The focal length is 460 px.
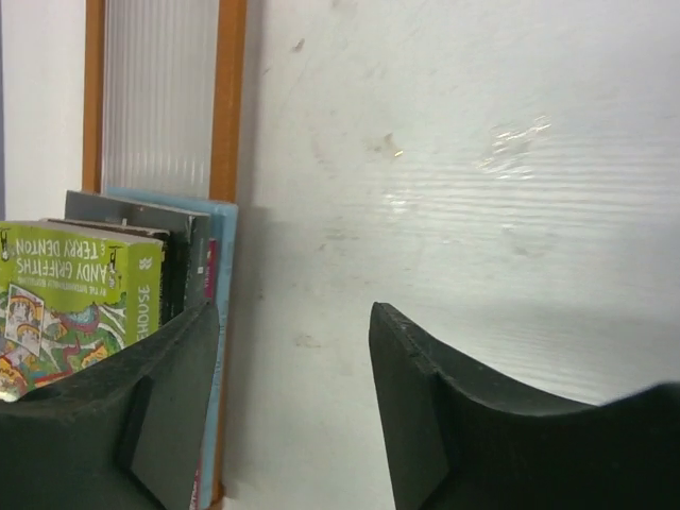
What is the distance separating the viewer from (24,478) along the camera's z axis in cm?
4.8

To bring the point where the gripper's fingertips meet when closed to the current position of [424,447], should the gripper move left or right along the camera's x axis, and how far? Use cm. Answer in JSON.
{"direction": "right", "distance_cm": 3.1}

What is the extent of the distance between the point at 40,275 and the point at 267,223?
148 millimetres

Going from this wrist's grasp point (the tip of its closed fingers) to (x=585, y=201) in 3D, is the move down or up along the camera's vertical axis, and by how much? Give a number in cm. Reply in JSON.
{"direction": "up", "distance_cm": 4.3}

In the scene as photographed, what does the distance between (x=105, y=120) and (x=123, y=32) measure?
0.076m

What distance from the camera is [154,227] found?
10.94 inches

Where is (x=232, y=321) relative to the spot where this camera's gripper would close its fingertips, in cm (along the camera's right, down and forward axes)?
(-6.5, 3.2, 19.2)

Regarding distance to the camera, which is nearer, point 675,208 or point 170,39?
point 675,208

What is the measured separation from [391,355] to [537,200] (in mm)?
152

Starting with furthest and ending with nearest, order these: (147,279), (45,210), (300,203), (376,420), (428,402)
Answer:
(45,210) → (300,203) → (376,420) → (147,279) → (428,402)

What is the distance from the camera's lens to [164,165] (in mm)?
350

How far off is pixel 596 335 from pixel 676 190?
0.070 meters

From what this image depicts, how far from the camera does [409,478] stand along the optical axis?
3.84 inches

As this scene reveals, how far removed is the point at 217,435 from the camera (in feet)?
1.059

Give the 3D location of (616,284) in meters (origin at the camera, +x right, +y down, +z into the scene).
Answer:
(0.123, 0.013, 0.215)

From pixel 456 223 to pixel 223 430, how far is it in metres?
0.231

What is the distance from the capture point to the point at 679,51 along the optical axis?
20.0 cm

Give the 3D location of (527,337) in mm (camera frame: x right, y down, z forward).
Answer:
(92, 41, 235)

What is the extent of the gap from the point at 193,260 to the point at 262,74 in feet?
0.461

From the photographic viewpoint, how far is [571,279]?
0.736 ft

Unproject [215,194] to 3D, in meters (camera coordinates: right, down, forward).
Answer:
(-0.086, -0.041, 0.310)

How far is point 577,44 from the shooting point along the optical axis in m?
0.218

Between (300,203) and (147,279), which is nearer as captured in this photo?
(147,279)

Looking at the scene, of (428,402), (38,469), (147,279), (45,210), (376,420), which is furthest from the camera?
(45,210)

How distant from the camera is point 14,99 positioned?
0.512 metres

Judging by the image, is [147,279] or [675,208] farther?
[147,279]

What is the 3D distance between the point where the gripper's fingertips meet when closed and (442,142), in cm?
14.8
